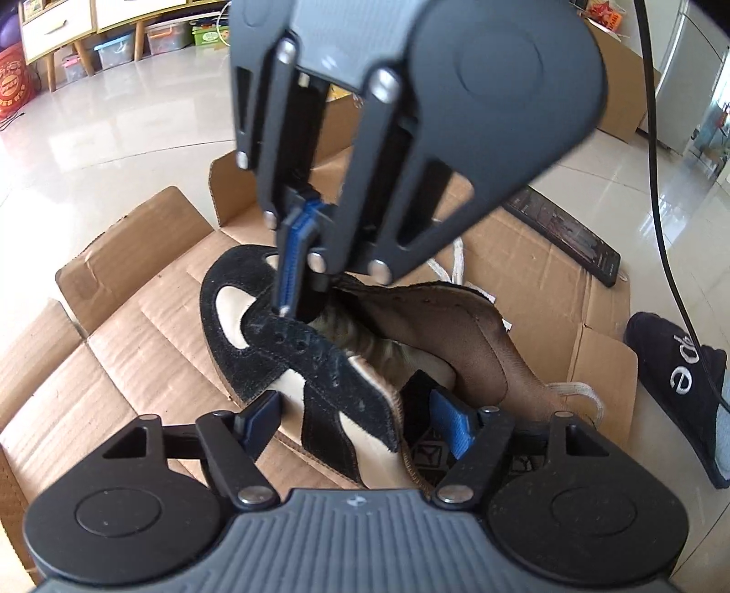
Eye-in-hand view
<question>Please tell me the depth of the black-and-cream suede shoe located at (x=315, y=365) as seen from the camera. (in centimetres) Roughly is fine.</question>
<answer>The camera is 13 centimetres from the black-and-cream suede shoe located at (x=315, y=365).</answer>
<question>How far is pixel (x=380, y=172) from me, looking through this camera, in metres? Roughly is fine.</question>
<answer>It's 0.08 metres away.</answer>
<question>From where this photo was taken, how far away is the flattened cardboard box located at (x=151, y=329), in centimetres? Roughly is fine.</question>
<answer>That's 22 centimetres.</answer>
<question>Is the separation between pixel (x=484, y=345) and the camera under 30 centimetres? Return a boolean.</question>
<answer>True</answer>
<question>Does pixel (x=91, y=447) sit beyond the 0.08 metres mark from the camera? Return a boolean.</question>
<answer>True</answer>
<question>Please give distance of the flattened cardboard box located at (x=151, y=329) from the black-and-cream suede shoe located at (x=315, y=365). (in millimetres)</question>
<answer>Approximately 162 millimetres.</answer>
